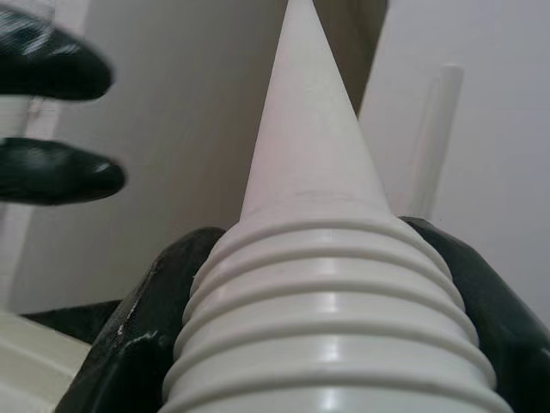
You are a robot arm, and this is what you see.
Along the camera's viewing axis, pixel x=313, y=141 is 7.5 cm out.
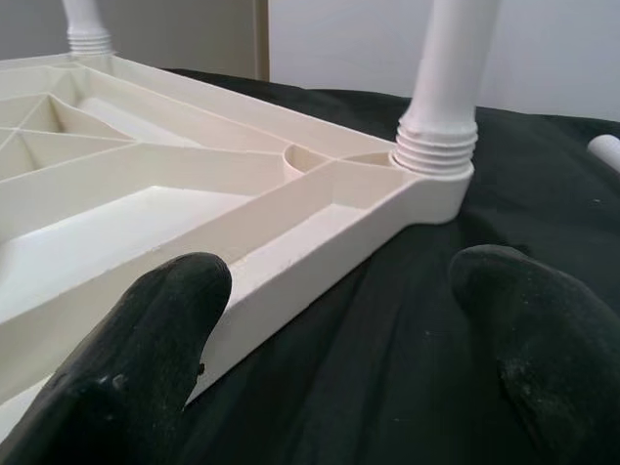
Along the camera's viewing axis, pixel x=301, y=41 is 49.7 cm out.
